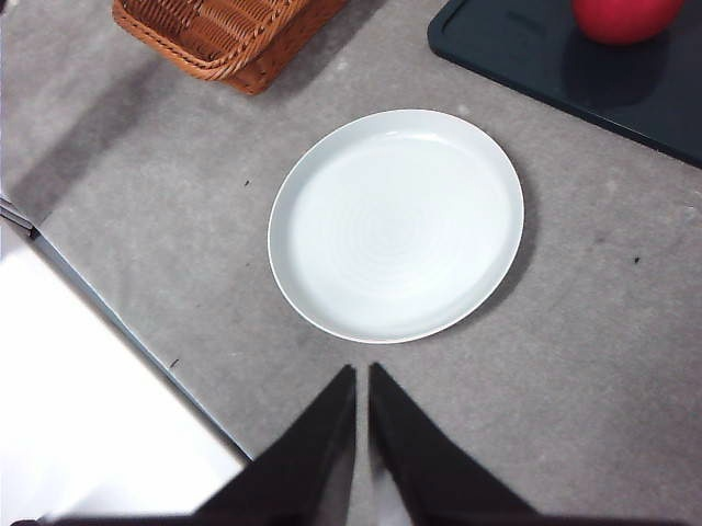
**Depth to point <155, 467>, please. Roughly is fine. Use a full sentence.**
The distance between the lens and point <155, 467> is 35cm.

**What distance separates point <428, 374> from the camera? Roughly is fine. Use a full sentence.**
Point <428, 374> sits 32cm from the camera.

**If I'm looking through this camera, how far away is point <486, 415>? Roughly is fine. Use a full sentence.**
Along the camera's viewing axis, point <486, 415> is 30cm out.

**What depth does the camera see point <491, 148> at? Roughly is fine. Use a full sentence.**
From the lens, point <491, 148> is about 35cm away.

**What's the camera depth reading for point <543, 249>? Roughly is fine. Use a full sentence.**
The photo places point <543, 249> at a depth of 33cm.

